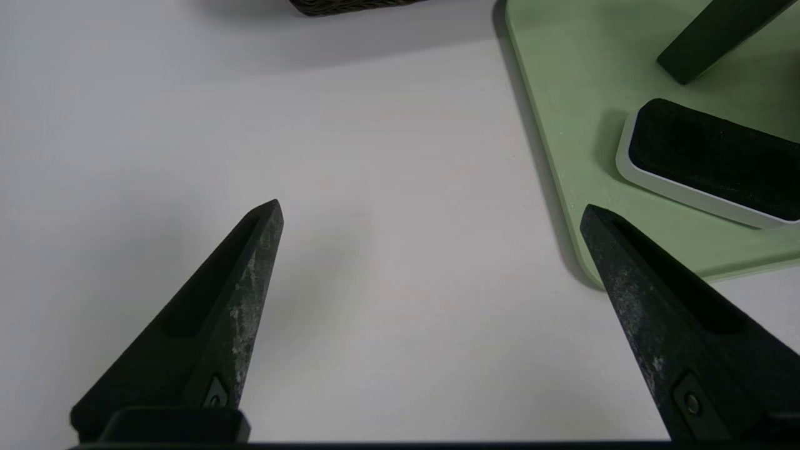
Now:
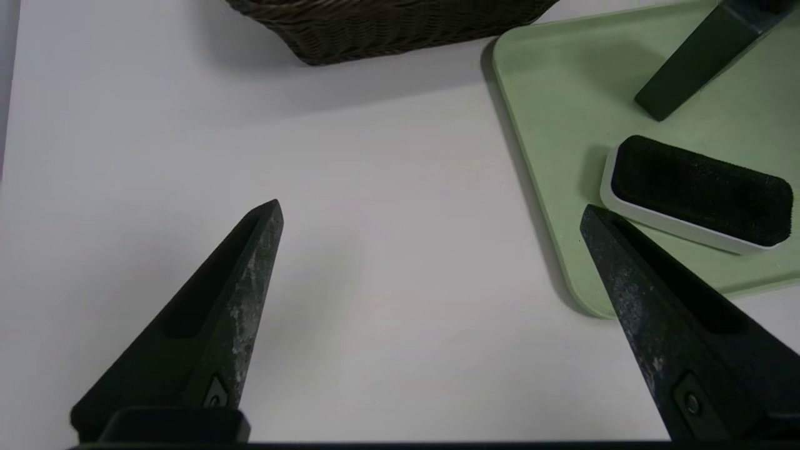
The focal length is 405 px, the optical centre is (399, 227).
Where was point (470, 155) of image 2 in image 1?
[479, 118]
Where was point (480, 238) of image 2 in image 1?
[486, 205]
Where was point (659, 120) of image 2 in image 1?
[682, 83]
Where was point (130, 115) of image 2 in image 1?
[116, 67]
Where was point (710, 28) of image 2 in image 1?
out of view
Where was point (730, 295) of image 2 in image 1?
[747, 272]
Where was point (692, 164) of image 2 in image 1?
[717, 131]
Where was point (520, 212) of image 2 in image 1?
[530, 179]
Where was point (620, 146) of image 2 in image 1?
[640, 110]
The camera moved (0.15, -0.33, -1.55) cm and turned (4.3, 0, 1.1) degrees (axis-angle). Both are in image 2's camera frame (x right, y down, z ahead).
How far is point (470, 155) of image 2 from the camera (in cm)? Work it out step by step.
In image 1: (479, 118)
Lens distortion: small
Corrected for the turn = (479, 118) rotated by (-4.3, 0, -1.1) degrees = (476, 149)
Shift in x = 476 − 470 = 6 px, too small to triangulate
Depth by eye ≈ 34.0 cm
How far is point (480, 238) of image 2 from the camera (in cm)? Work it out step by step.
In image 1: (486, 205)
Lens distortion: small
Corrected for the turn = (486, 205) rotated by (-4.3, 0, -1.1) degrees = (486, 234)
Shift in x = 486 − 480 = 6 px, too small to triangulate
Depth by eye ≈ 31.6 cm
